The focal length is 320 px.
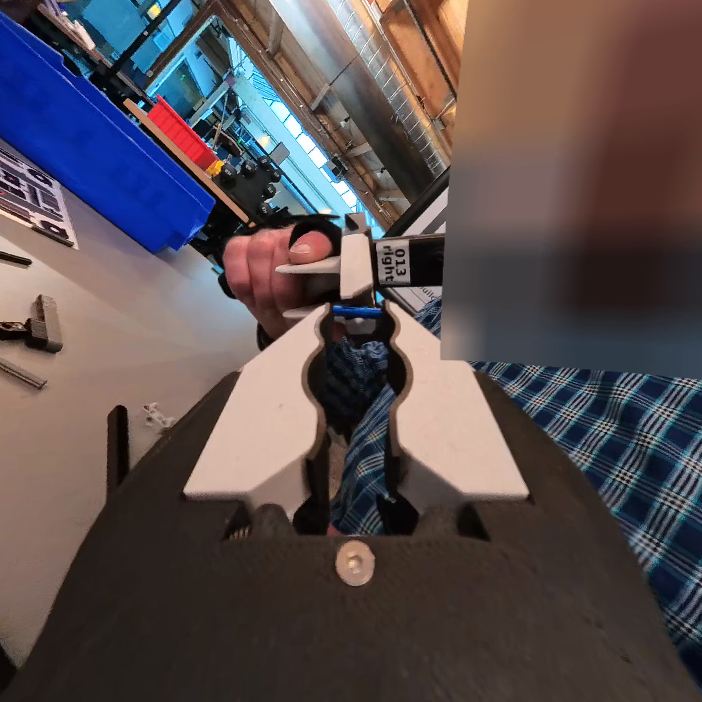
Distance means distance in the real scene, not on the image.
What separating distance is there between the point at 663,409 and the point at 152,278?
0.496 m

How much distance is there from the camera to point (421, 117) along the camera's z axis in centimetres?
347.5

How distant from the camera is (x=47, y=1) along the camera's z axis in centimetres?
217.2

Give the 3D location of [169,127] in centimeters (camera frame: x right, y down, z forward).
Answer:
(-82.1, -101.8, 143.8)

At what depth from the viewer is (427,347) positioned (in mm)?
103

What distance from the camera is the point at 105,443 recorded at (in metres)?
0.194

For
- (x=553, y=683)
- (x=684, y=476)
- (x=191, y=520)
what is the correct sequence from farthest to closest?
(x=684, y=476)
(x=191, y=520)
(x=553, y=683)

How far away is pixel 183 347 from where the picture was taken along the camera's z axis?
0.343 m

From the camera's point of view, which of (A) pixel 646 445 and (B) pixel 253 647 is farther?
(A) pixel 646 445

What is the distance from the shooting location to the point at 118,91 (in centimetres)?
348.1

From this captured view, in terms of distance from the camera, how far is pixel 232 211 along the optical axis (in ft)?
5.290

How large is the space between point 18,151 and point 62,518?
18.48 inches

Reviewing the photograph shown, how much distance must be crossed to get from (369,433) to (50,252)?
32.7 cm

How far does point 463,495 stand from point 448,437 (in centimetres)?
1.4

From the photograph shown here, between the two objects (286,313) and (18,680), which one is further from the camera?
(286,313)

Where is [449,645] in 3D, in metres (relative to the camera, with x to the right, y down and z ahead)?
(0.013, 0.038, 0.043)

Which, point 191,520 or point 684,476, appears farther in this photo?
point 684,476

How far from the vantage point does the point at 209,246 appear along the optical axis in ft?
9.029

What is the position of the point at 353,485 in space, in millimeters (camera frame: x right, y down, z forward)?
(3, 106, 258)

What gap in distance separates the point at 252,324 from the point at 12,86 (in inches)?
15.40

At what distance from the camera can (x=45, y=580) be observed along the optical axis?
0.132 meters

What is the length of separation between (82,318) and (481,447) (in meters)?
0.309

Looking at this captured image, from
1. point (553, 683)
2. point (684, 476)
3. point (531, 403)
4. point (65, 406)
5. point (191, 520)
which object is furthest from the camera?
point (531, 403)
